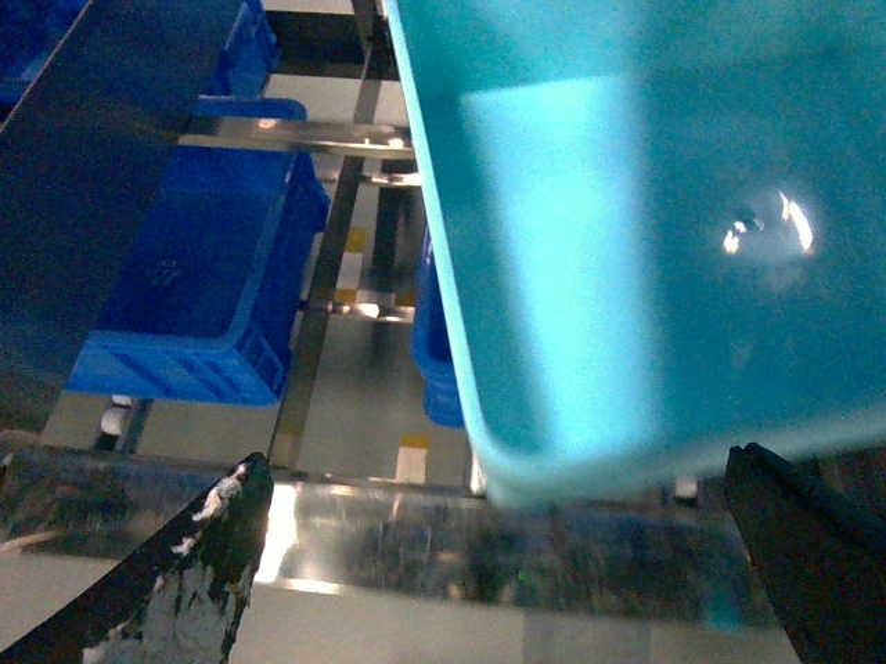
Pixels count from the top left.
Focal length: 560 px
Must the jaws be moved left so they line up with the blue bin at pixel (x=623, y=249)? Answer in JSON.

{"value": false}

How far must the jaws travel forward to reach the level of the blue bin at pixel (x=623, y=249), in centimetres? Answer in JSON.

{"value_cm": 16.7}

